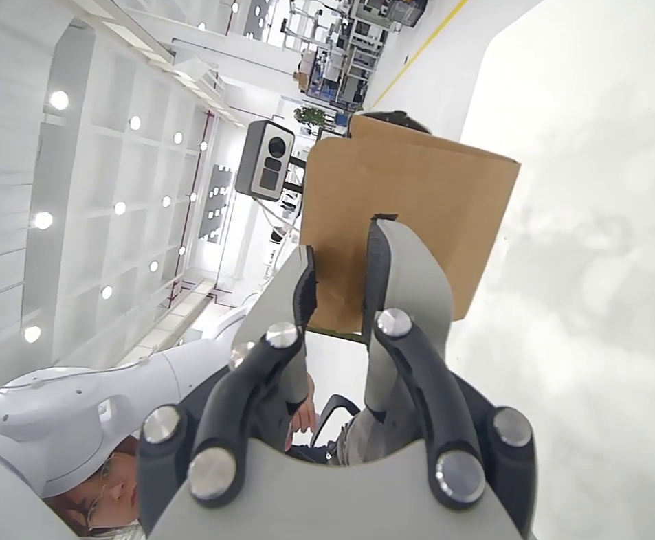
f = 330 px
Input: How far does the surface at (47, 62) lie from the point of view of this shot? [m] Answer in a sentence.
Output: The surface at (47, 62) lies at roughly 3.467 meters from the camera.
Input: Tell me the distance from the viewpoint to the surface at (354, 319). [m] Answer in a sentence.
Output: The surface at (354, 319) appears at a camera distance of 0.144 meters.
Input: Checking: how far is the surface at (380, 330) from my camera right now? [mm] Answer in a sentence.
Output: The range from the camera to the surface at (380, 330) is 87 millimeters.
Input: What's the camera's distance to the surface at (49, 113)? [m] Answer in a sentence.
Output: In this image, the depth of the surface at (49, 113) is roughly 3.768 meters.
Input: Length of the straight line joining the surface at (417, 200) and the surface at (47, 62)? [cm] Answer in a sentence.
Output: The actual distance between the surface at (417, 200) and the surface at (47, 62) is close to 514.9 centimeters.
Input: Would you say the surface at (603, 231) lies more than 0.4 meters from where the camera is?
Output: Nope
